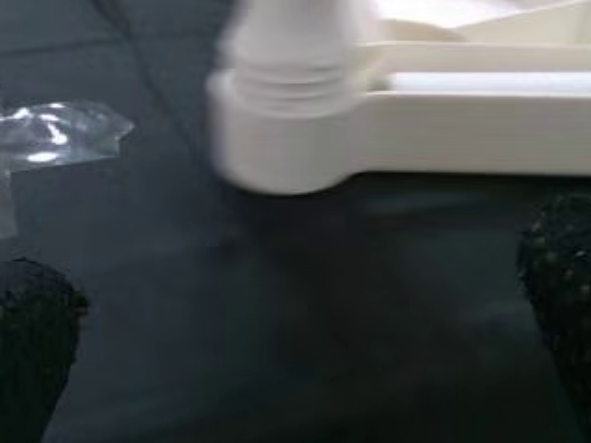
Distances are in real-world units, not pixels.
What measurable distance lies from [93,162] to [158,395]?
0.416 feet

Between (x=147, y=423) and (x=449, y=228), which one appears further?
(x=449, y=228)

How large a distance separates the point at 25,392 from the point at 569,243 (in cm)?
6.4

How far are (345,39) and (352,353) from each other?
0.108m

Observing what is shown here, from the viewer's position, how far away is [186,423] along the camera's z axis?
0.203 metres

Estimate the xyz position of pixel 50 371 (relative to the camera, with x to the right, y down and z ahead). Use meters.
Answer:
(-0.029, 0.018, 0.090)

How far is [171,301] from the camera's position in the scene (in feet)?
0.780

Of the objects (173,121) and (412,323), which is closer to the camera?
(412,323)

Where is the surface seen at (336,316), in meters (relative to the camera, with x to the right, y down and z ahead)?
(0.012, 0.029, 0.238)

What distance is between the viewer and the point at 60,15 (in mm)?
427

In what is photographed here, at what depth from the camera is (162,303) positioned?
23.6cm

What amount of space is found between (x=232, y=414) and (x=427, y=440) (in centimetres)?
6.3

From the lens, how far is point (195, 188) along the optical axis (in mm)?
291

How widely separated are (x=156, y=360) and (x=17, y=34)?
25.9cm

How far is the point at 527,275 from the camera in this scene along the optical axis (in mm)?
102

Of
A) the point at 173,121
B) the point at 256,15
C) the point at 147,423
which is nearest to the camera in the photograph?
the point at 147,423

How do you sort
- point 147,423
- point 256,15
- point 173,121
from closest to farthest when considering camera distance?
point 147,423
point 256,15
point 173,121

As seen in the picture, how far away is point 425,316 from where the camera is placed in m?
0.241

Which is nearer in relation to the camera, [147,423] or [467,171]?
[147,423]

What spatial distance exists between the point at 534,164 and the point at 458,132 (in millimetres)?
35

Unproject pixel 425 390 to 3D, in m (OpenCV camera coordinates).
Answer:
(0.037, 0.049, 0.228)

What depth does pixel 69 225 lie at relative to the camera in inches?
10.48

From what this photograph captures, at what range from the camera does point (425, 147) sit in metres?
0.294
